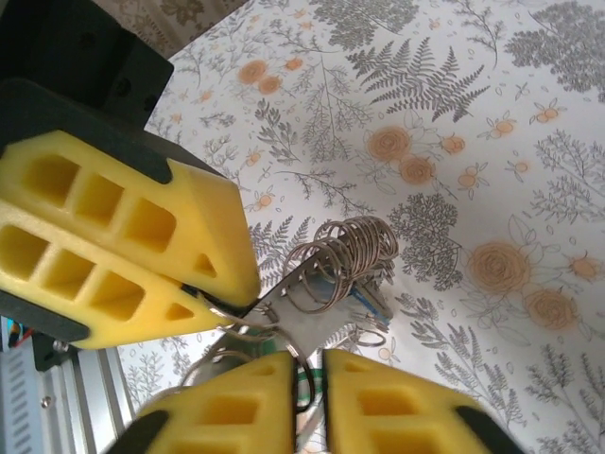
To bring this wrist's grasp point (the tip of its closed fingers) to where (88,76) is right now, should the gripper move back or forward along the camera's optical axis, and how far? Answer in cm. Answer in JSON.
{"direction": "forward", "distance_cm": 2.0}

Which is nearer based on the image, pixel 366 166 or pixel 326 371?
pixel 326 371

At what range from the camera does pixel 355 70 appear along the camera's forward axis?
403 mm

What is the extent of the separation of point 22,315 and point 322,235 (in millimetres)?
254

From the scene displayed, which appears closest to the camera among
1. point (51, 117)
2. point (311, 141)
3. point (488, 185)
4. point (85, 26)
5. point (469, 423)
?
point (469, 423)

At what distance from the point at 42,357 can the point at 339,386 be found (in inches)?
15.84

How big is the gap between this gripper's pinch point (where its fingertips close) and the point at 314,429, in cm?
19.3

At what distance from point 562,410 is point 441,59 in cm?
31.9

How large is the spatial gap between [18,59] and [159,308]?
0.261 ft

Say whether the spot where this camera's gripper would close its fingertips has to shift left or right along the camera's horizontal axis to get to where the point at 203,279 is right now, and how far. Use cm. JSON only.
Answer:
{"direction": "left", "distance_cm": 2.5}

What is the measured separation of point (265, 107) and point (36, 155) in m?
0.365

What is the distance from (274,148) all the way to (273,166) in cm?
2.4

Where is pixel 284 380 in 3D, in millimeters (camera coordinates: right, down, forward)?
(-4, 31, 74)

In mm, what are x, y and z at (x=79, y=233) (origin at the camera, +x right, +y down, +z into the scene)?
(-51, 1, 83)

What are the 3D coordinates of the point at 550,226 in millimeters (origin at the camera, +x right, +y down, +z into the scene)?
(181, 0, 269)

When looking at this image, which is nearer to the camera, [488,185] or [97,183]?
[97,183]

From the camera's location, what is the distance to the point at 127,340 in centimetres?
8.9

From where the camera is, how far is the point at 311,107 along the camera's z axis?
40.0 centimetres

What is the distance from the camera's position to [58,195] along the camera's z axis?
0.085 meters

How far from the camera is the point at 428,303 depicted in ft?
0.897

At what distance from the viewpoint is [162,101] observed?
1.628ft

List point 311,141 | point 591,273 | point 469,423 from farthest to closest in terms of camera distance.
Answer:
point 311,141 > point 591,273 > point 469,423

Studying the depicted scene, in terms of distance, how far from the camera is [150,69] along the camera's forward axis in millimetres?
129

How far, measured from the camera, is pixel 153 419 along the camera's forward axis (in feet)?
0.204

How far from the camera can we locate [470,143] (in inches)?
12.60

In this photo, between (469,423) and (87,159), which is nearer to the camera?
(469,423)

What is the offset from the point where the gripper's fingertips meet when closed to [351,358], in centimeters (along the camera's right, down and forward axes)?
(0.9, -0.6, -1.0)
